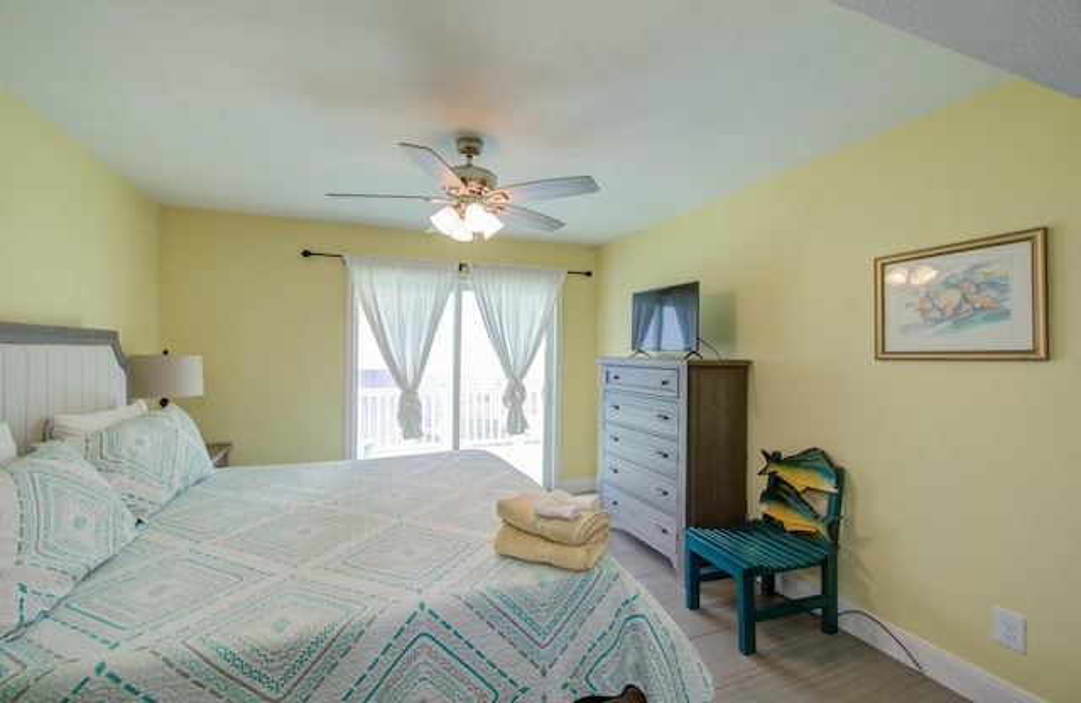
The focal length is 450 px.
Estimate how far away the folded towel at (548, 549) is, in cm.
151.3
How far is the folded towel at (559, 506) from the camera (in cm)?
154.9
